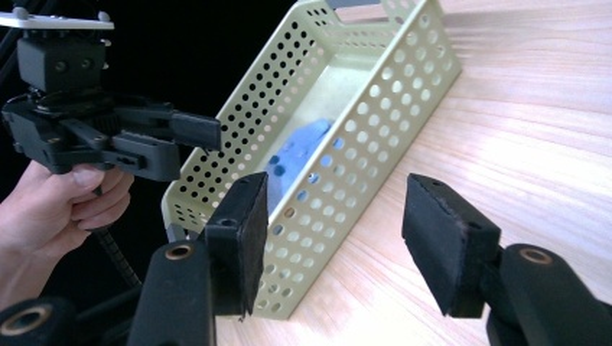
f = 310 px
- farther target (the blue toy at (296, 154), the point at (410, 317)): The blue toy at (296, 154)
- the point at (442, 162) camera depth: 9.4 inches
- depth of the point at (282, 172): 13.0 inches
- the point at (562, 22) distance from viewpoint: 8.8 inches
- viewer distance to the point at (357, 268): 9.8 inches
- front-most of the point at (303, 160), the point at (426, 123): The point at (426, 123)
